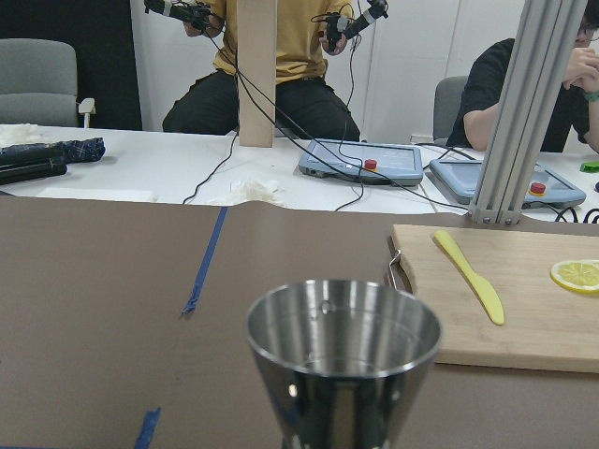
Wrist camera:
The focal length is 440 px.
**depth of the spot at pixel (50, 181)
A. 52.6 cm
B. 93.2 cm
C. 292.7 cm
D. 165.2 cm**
B.

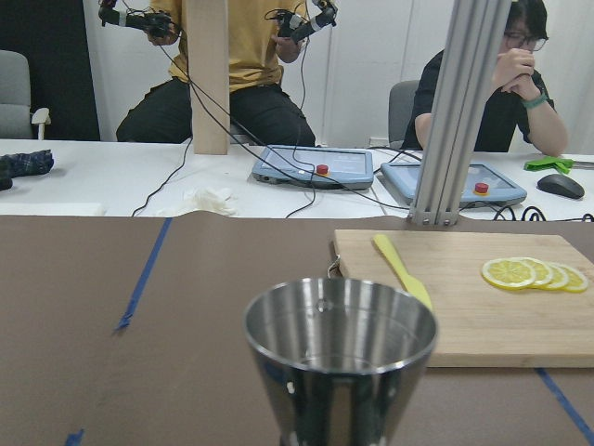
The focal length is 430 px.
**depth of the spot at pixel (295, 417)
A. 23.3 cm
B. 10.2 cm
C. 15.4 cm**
B.

